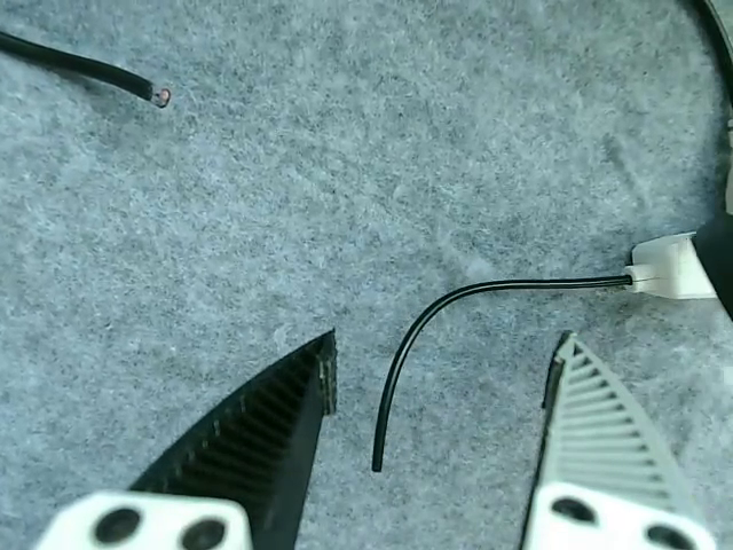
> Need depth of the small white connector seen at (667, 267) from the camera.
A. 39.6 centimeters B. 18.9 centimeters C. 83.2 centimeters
B
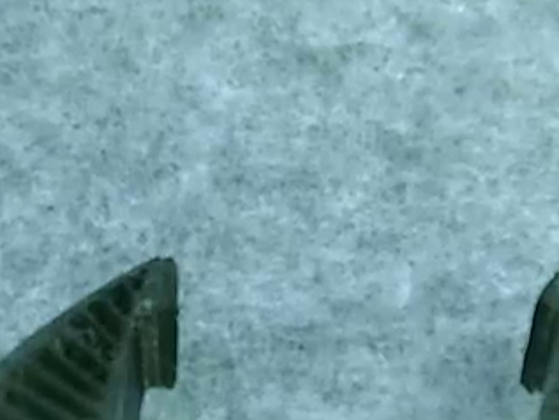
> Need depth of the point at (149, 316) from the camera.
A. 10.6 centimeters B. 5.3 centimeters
A
